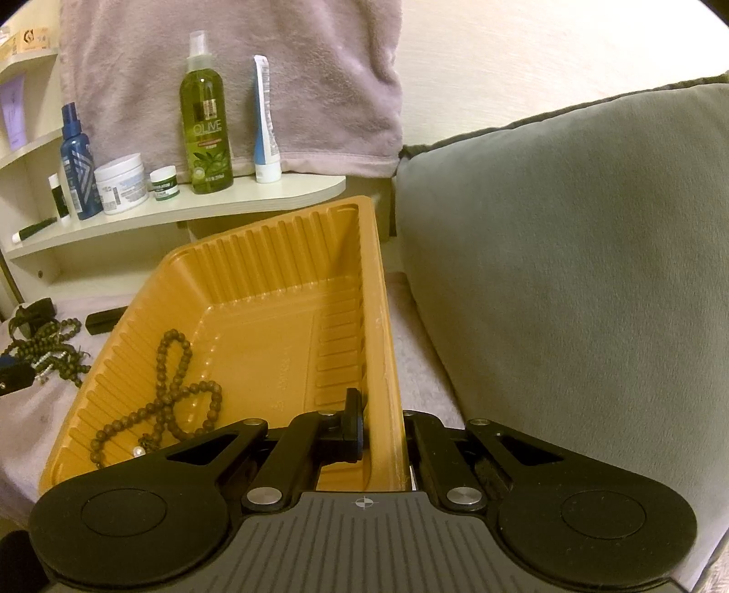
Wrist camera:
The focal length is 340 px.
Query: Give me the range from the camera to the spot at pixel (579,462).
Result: ~5.9 cm
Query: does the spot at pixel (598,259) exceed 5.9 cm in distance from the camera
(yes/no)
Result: yes
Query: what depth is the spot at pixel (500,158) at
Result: ~19.8 cm
